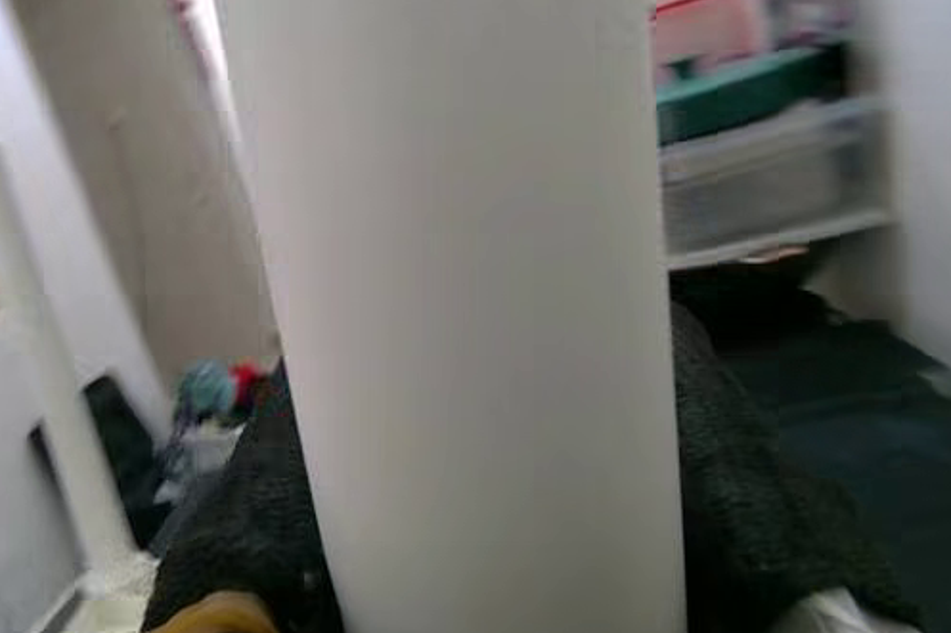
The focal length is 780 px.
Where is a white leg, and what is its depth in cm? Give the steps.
Position in the image: (460, 306)
Edges: (280, 332), (668, 306)
Apparent size = √((668 − 280)² + (332 − 306)²) = 389 px
Actual size ≈ 3.2 cm
Distance = focal length × actual size / apparent size = 780 × 3.2 / 389 = 6.4 cm
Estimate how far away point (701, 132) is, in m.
0.868
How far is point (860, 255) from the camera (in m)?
0.929
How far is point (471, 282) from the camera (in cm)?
6.3
